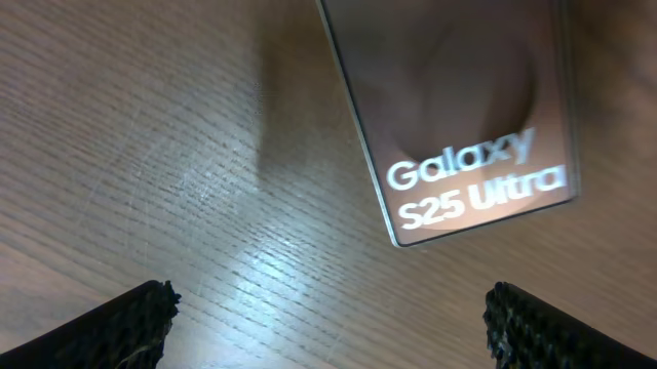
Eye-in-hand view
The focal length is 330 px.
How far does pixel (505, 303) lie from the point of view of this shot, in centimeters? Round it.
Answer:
9 centimeters
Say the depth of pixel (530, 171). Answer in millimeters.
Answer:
133 millimeters
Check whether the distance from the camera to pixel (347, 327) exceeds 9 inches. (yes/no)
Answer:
no
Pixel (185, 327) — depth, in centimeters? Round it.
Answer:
17 centimeters
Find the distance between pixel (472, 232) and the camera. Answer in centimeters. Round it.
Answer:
15 centimeters
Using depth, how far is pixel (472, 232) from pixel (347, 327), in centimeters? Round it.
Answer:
8 centimeters
